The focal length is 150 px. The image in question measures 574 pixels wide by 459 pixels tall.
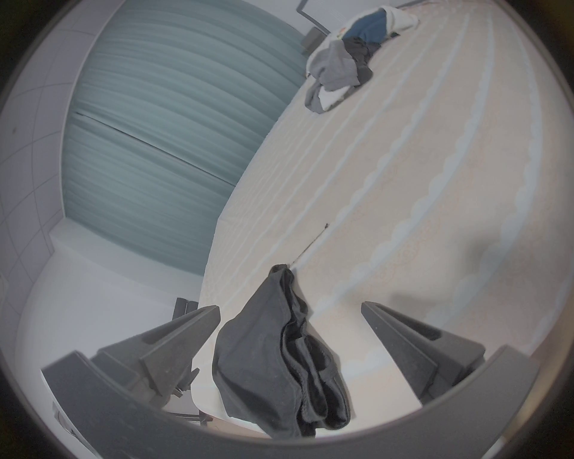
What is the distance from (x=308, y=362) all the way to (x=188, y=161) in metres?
1.77

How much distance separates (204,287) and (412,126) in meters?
1.02

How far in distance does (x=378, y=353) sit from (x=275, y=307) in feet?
0.46

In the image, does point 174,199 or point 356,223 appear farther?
point 174,199

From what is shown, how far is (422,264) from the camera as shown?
99 mm

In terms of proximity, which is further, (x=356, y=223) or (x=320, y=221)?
(x=320, y=221)

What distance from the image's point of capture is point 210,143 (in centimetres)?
128.9

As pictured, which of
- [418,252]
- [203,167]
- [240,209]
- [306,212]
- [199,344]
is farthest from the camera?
[203,167]

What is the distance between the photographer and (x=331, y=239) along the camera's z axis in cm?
19.3

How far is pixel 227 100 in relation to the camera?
1.10m

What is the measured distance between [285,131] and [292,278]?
672 mm

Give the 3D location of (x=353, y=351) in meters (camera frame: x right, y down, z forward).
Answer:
(0.062, 0.112, 0.114)

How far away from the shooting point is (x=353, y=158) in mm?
212

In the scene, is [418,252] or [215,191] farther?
[215,191]

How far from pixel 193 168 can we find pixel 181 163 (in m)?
0.14

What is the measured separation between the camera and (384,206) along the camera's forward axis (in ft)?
0.48

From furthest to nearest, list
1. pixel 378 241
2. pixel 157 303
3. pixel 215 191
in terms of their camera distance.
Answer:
pixel 157 303
pixel 215 191
pixel 378 241

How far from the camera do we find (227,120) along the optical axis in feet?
3.96

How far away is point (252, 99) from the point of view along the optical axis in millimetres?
1143

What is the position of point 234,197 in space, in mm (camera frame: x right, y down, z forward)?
(-383, -238, 1088)

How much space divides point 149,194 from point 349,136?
201.6 centimetres

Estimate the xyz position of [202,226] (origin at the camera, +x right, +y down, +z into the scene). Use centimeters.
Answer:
(-104.8, -4.1, 178.9)

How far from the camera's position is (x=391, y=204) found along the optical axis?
0.14 m
